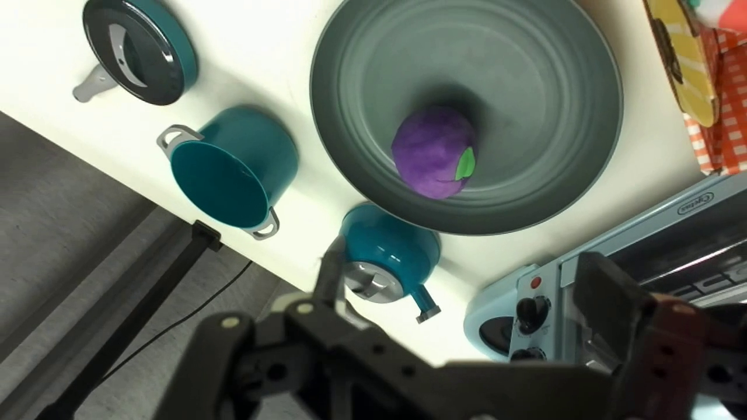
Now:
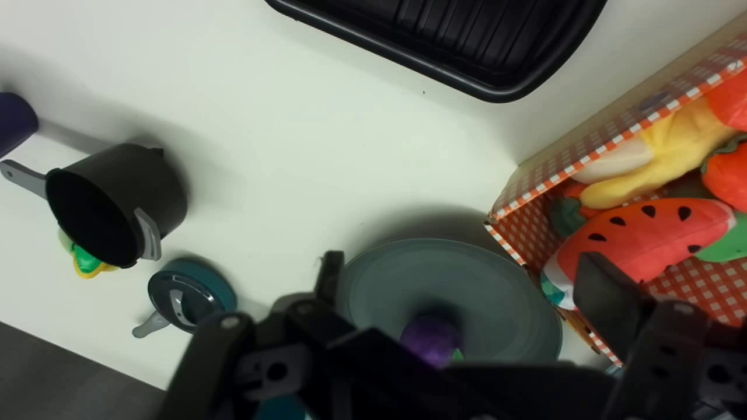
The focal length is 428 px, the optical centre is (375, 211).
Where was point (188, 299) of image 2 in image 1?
[133, 43]
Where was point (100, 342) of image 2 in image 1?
[41, 109]
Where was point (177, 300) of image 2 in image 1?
[119, 42]
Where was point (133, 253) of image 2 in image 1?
out of view
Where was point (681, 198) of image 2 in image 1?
out of view
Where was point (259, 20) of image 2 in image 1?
out of view
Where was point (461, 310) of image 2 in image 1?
[484, 107]
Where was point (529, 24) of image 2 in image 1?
out of view
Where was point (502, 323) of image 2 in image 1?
[532, 133]
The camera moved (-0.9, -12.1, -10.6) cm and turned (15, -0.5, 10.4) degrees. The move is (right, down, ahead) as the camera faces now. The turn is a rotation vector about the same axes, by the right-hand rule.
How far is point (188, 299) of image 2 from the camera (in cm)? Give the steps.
Match in image 1: (133, 43)
Lens distortion: small
With the camera's turn undone = (133, 43) rotated by (-15, 0.5, -10.4) degrees = (135, 205)
Disparity in y = 205 − 299 = -94 px
Pixels from centre = 205 − 211 = -6 px
Depth = (focal length × move down − pixels from centre × move ahead) / disparity = (428 × (-12.1) − (-6) × (-10.6)) / (-94) = (-5178.8 − 63.6) / (-94) = -5242.4 / (-94) = 55.8 cm
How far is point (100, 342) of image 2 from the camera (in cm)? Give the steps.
Match in image 1: (41, 109)
Lens distortion: small
With the camera's turn undone = (41, 109) rotated by (-15, 0.5, -10.4) degrees = (47, 283)
Disparity in y = 283 − 342 = -59 px
Pixels from centre = 283 − 211 = 72 px
Depth = (focal length × move down − pixels from centre × move ahead) / disparity = (428 × (-12.1) − 72 × (-10.6)) / (-59) = (-5178.8 − (-763.2)) / (-59) = -4415.6 / (-59) = 74.8 cm
